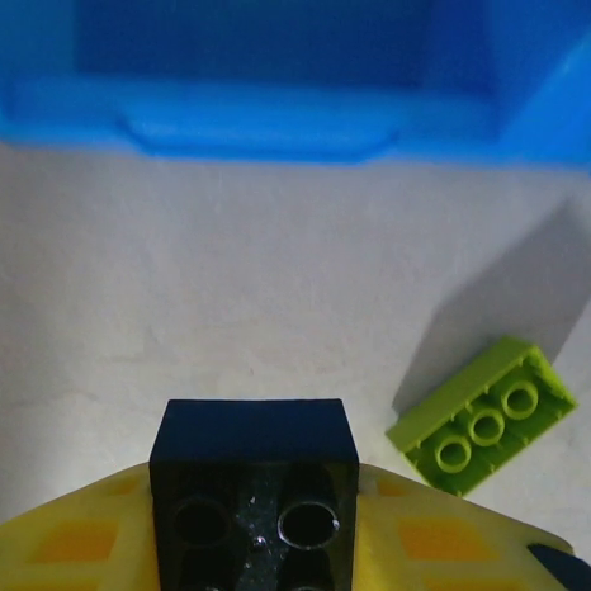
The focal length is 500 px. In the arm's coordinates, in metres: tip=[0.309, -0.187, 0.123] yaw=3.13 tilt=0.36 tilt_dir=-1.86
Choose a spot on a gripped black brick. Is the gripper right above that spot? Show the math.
Gripped black brick: at (253, 488)
Spot straight below the gripper: (255, 494)
Offset right in the image ~ -0.002 m
Offset up in the image ~ 0.009 m
Image right, in the arm's axes = (cos(yaw), sin(yaw)) = (cos(3.13), sin(3.13)) = (-1.000, 0.012)
Image up, in the arm's axes = (-sin(yaw), cos(yaw)) = (-0.012, -1.000)
Move = offset right * image right + offset up * image up = -0.002 * (-1.000, 0.012) + 0.009 * (-0.012, -1.000) = (0.002, -0.009) m
New position = tip + move = (0.309, -0.187) + (0.002, -0.009) = (0.311, -0.196) m
Distance to move = sqrt(0.002**2 + (-0.009)**2) = 0.009 m
Lined up (within 0.02 m)? 0.009 < 0.02, so yes
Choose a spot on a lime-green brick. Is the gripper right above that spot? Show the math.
Lime-green brick: at (483, 415)
Spot straight below the gripper: (255, 494)
Offset right in the image ~ 0.095 m
Offset up in the image ~ -0.017 m (measured parallel to the ground, though from here the point appears above the landing spot)
Image right, in the arm's axes = (cos(yaw), sin(yaw)) = (cos(3.13), sin(3.13)) = (-1.000, 0.012)
Image up, in the arm's axes = (-sin(yaw), cos(yaw)) = (-0.012, -1.000)
Move = offset right * image right + offset up * image up = 0.095 * (-1.000, 0.012) + (-0.017) * (-0.012, -1.000) = (-0.095, 0.018) m
New position = tip + move = (0.309, -0.187) + (-0.095, 0.018) = (0.214, -0.169) m
Distance to move = sqrt((-0.095)**2 + 0.018**2) = 0.097 m
Lined up (within 0.02 m)? 0.097 >= 0.02, so no
